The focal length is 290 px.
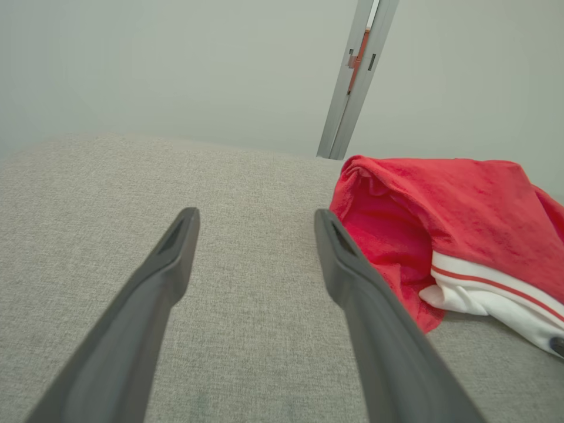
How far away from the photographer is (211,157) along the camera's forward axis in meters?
0.381

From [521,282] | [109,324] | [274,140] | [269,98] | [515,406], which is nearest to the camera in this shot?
[109,324]

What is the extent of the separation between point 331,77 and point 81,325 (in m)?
0.673

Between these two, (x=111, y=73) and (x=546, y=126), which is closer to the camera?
(x=111, y=73)

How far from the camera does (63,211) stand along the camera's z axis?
0.244m

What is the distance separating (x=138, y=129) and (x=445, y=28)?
29.47 inches

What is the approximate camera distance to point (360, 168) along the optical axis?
0.231 meters

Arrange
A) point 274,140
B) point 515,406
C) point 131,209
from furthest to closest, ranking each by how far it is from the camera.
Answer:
point 274,140, point 131,209, point 515,406

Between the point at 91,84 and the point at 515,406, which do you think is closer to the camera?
the point at 515,406

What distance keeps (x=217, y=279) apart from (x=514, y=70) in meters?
0.832

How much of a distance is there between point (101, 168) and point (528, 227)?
0.414 meters

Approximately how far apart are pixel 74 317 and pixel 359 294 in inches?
7.51

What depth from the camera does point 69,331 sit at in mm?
166

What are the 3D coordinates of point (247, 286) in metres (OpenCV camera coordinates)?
(-0.027, 0.057, 0.220)

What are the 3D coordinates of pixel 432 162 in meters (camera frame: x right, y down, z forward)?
(0.126, -0.042, 0.255)

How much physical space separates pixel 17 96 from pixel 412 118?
3.313 feet

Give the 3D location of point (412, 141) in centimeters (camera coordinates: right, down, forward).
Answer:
(33.5, -18.3, 77.2)

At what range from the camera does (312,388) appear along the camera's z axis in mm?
177

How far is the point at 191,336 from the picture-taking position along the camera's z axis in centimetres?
18.2

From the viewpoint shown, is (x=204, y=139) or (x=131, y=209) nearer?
(x=131, y=209)

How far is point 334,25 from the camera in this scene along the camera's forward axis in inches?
23.80

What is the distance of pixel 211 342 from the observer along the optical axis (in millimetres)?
183

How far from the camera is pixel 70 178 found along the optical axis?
28.8 cm
